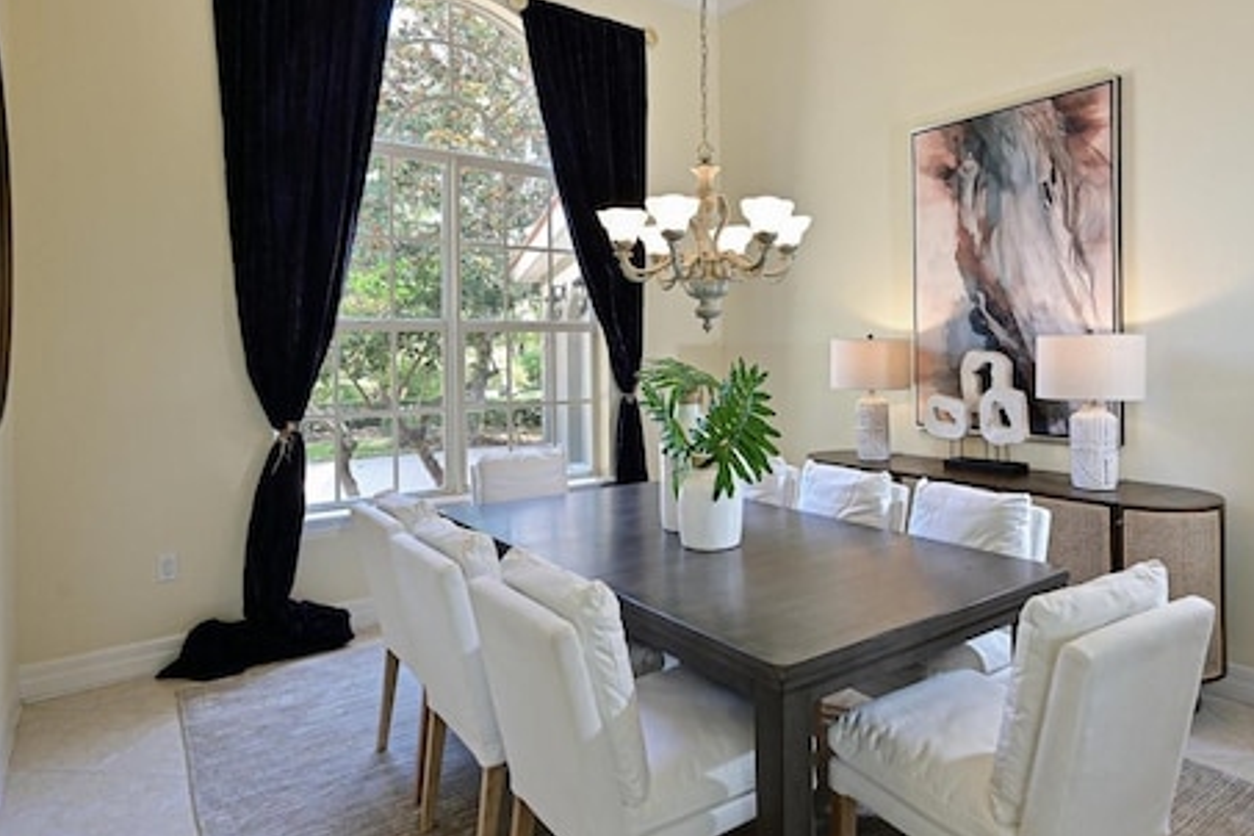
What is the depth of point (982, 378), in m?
3.96
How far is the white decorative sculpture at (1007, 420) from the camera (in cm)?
381.8
